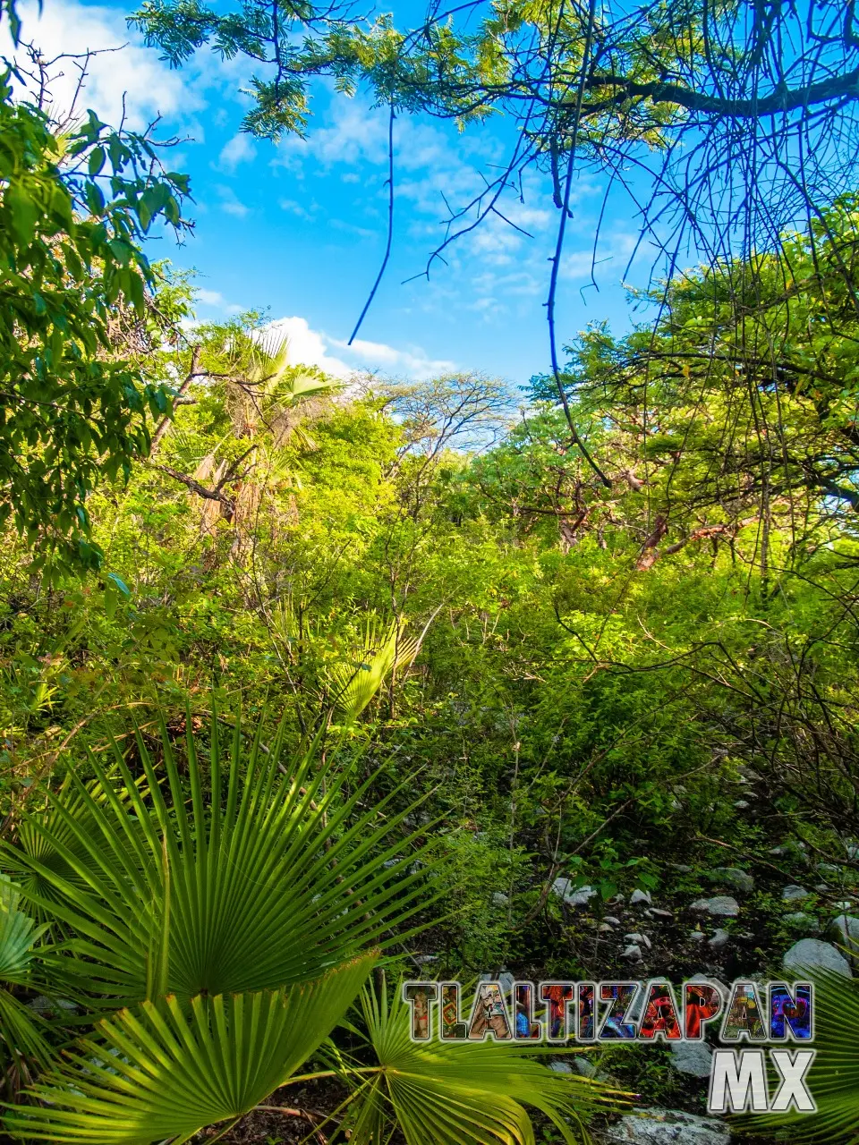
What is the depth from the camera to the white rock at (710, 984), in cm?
277.1
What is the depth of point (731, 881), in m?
3.676
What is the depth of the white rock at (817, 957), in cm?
285.7
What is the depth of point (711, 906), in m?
3.426
